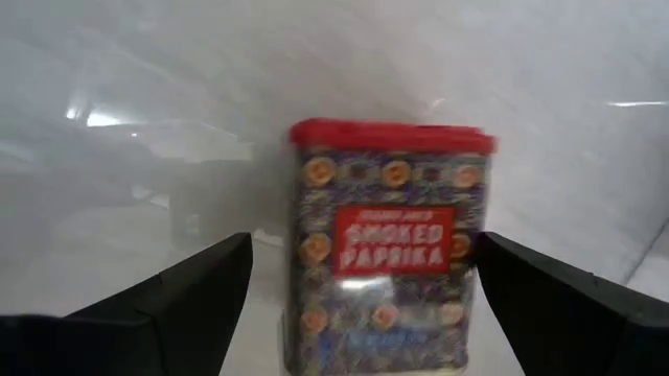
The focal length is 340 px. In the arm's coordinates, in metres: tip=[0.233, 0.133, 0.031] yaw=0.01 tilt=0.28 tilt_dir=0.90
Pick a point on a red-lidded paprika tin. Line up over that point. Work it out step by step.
Red-lidded paprika tin: pixel (389, 179)
Going straight down, the gripper lands at: (367, 249)
Offset right in the picture ≈ 0.003 m
Offset up in the picture ≈ 0.024 m
Picture right, in the arm's axes = (cos(yaw), sin(yaw)) = (cos(0.01), sin(0.01)) = (1.000, 0.010)
Picture up, in the arm's axes = (-sin(yaw), cos(yaw)) = (-0.010, 1.000)
Move = offset right × picture right + offset up × picture up = 0.003 × (1.000, 0.010) + 0.024 × (-0.010, 1.000) = (0.003, 0.024) m
New position = tip + move = (0.233, 0.133) + (0.003, 0.024) = (0.236, 0.157) m
Length of the move = √(0.003² + 0.024²) = 0.024 m
Already lined up (within 0.02 m)? 0.024 ≥ 0.02, so no
